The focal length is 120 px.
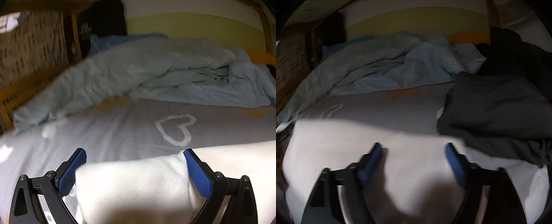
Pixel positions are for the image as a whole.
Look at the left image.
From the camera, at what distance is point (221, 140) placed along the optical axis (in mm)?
210

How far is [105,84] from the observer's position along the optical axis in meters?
0.49

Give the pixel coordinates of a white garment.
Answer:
[133,187]

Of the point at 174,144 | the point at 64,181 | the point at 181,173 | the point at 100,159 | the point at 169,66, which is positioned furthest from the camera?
the point at 169,66

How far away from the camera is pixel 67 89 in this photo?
491 millimetres

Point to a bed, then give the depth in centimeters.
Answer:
(115,133), 27.8 centimeters

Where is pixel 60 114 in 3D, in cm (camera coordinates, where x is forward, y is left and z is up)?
(40.0, 32.5, -0.8)

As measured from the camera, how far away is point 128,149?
0.23 metres

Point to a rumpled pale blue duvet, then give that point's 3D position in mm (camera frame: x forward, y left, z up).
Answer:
(133, 69), at (489, 18, 188)

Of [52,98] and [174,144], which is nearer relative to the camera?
[174,144]

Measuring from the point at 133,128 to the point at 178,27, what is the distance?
0.89m

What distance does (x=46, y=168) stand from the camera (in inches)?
6.59

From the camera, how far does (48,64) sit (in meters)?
0.68

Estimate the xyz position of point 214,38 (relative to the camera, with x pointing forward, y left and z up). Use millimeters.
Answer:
(632, -631, 605)

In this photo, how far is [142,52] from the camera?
518 millimetres

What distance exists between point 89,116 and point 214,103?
445 millimetres

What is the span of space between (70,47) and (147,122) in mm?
1129

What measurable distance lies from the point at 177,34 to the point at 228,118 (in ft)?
2.58

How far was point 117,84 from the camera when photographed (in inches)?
19.32

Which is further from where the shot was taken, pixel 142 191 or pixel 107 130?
pixel 107 130
